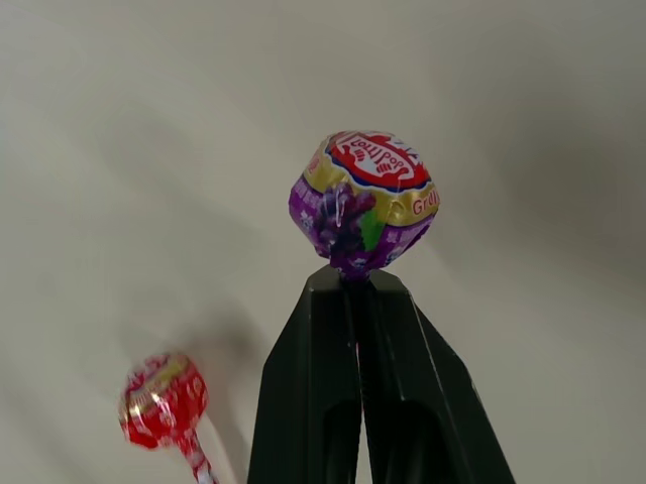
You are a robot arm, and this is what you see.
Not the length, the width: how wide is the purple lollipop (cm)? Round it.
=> 3 cm.
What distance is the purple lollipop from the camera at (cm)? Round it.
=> 7 cm.
